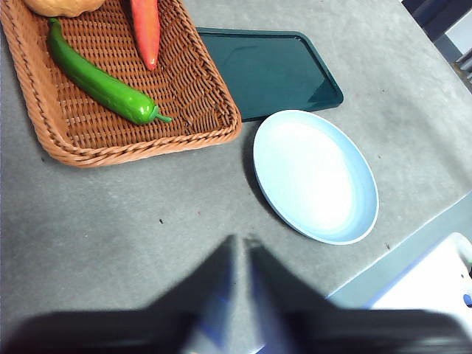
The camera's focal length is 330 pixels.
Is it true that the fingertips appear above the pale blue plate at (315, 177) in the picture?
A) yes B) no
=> B)
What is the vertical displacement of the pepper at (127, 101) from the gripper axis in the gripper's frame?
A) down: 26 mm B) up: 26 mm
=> B)
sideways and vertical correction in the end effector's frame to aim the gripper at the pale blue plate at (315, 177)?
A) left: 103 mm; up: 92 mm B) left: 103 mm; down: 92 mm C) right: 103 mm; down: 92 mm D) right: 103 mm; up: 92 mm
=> C)
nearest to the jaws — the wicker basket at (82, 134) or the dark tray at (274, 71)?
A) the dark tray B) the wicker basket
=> B)
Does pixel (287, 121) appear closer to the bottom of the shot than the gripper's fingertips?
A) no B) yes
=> A)
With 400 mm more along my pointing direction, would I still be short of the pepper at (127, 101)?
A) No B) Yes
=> A)
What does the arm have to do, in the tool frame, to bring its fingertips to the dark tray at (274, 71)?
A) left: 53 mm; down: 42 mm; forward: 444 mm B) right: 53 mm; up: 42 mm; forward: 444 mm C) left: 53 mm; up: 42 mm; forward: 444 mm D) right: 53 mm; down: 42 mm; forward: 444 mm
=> B)
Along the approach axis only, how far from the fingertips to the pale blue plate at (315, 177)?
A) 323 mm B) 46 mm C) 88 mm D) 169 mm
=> A)
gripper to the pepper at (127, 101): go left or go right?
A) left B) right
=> A)
